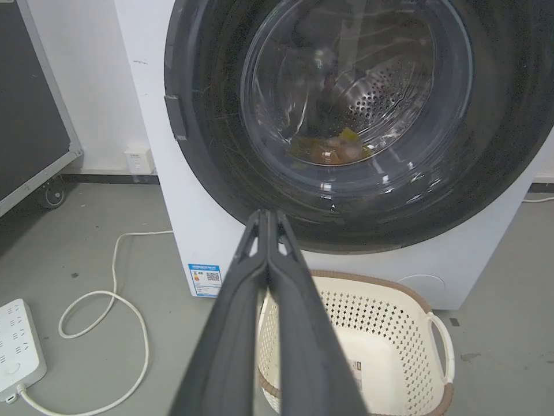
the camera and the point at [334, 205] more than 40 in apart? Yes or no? No.
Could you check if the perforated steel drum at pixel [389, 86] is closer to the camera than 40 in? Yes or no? Yes.
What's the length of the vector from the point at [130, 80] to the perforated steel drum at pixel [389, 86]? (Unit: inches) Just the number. 34.5
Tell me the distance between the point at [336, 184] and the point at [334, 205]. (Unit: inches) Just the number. 1.7
